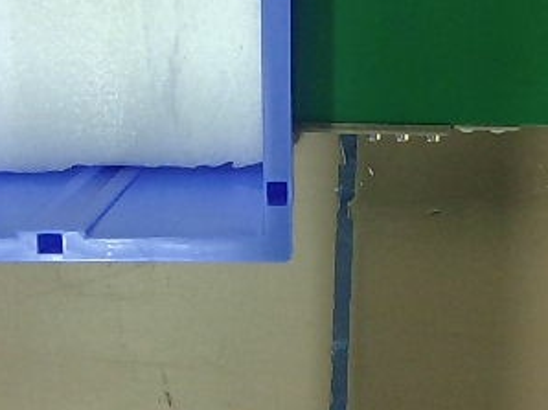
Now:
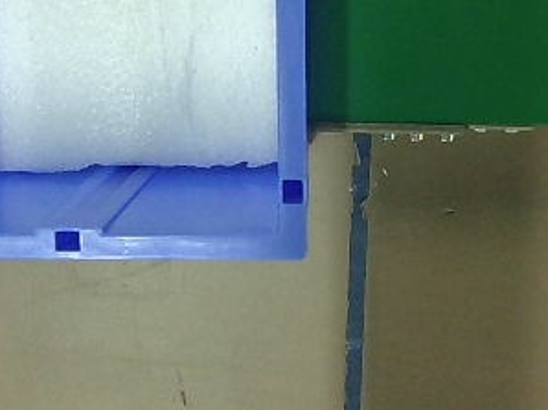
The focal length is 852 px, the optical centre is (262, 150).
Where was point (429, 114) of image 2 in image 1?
[415, 115]
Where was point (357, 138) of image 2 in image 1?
[343, 139]
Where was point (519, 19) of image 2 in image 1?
[505, 19]
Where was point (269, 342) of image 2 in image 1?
[255, 343]
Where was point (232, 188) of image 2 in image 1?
[217, 189]
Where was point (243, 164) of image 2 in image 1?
[229, 164]
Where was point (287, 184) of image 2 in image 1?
[272, 186]
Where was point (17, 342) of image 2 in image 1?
[0, 344]
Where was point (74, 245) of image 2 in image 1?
[57, 247]
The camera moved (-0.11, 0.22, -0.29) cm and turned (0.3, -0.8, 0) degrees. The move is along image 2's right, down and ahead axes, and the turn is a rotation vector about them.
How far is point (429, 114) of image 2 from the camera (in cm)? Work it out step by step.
Same point in image 1: (415, 115)
Lens distortion: small
With the camera's turn undone = (415, 115) rotated by (-0.3, 0.8, 0) degrees = (427, 119)
Disparity in y = 119 - 114 = 5 px, too small to triangulate
Depth ≈ 40.7 cm
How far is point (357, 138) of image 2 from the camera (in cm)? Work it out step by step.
Same point in image 1: (343, 139)
Lens distortion: small
With the camera's turn undone = (343, 139) rotated by (-0.3, 0.8, 0) degrees = (355, 143)
Disparity in y = 143 - 138 = 5 px, too small to triangulate
Depth ≈ 48.6 cm
